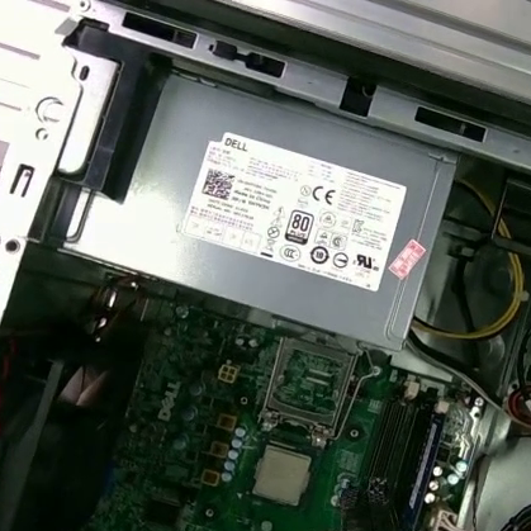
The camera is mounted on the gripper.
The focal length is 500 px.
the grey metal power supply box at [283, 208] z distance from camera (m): 0.192
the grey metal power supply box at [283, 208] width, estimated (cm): 7.8
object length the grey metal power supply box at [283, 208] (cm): 11.6
